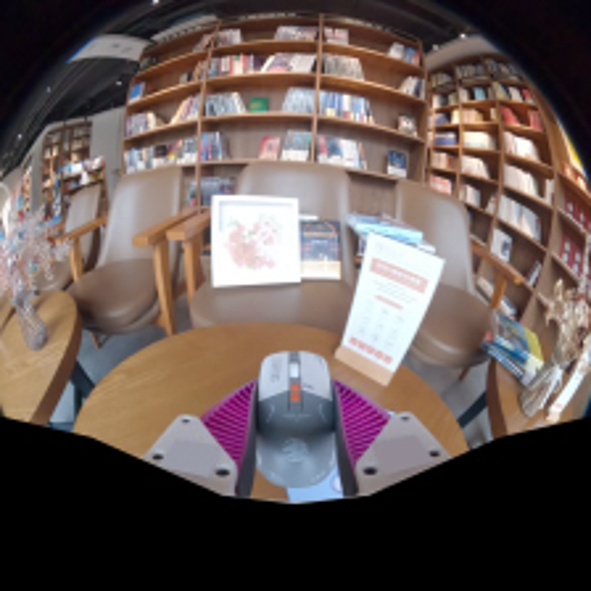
For the white sign card @ <254, 241>, the width is twenty-eight centimetres.
In this image, the depth of the white sign card @ <254, 241> is roughly seventy-two centimetres.
